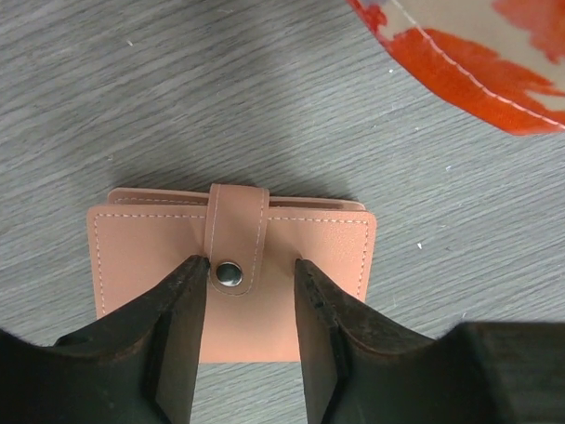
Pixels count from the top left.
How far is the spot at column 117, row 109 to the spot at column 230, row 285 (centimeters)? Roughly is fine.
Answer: roughly 8 centimeters
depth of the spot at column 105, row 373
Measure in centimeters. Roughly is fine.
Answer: roughly 5 centimeters
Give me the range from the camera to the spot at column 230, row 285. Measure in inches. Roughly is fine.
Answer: roughly 6 inches
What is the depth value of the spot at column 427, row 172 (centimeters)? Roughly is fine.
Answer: roughly 17 centimeters
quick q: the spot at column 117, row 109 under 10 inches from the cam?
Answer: yes
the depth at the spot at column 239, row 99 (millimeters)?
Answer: roughly 150 millimeters
